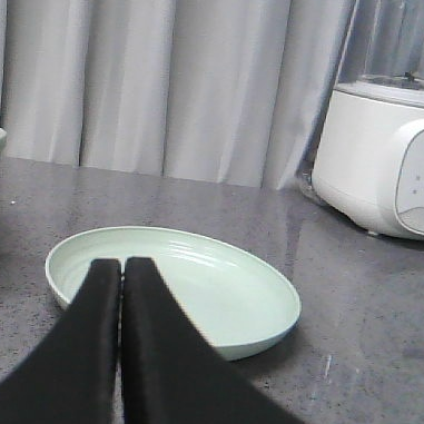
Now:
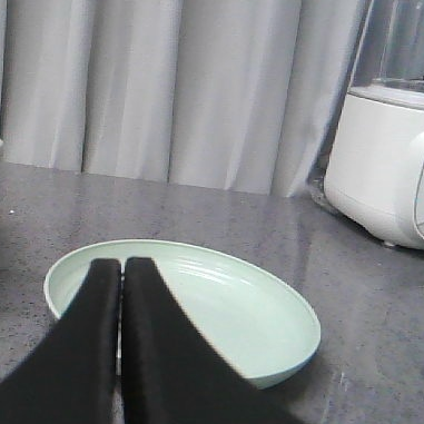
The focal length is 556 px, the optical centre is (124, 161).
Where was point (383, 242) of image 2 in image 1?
[367, 231]
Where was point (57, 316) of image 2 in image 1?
[57, 294]
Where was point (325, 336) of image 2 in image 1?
[307, 313]
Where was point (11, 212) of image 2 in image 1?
[12, 202]
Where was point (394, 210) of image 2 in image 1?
[377, 201]
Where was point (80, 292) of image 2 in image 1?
on the gripper
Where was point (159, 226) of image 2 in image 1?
[153, 216]
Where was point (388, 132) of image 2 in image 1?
[371, 126]
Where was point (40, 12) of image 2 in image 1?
[39, 12]
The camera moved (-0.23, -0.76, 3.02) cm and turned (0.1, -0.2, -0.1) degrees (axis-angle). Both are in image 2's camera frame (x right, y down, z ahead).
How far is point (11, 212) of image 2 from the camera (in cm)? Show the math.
Same point in image 1: (12, 202)
Lens distortion: small
Without the rotation = (12, 202) rotated by (-0.1, 0.2, 0.1) degrees = (14, 203)
Disparity in y = 203 − 212 = -9 px, too small to triangulate
Depth by eye ≈ 61.9 cm
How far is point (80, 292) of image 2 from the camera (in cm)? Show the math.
Same point in image 1: it moves with the camera, so can't triangulate
Depth by eye ≈ 10.0 cm
